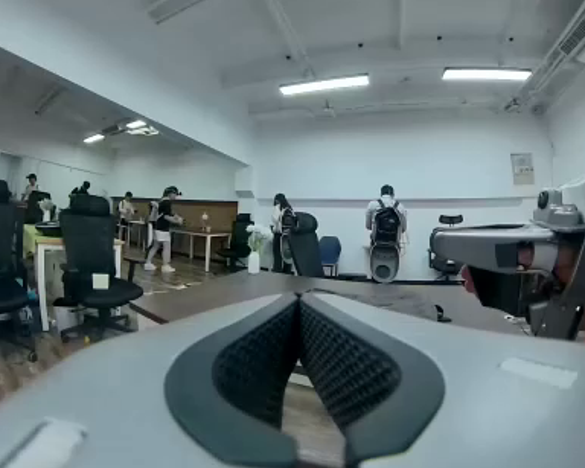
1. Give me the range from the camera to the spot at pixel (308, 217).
about 1.836 metres
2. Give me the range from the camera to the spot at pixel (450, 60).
about 2.046 metres
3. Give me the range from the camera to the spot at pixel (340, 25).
about 1.949 metres
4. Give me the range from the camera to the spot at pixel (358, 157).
about 3.668 metres
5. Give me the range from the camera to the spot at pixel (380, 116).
about 3.470 metres
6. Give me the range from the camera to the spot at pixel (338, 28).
about 2.002 metres
